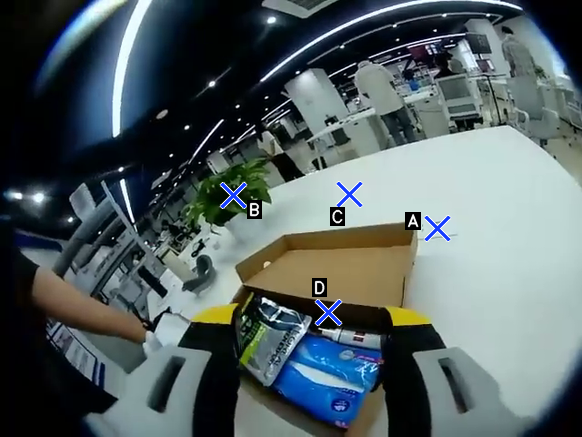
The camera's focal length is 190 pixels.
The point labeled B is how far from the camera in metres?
Around 0.644 m.

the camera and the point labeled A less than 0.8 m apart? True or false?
True.

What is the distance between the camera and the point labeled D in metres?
That's 0.237 m.

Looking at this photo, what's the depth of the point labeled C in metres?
0.631 m or so.

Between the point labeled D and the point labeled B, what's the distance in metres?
About 0.543 m, straight-line.

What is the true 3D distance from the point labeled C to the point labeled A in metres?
The distance is about 0.350 m.

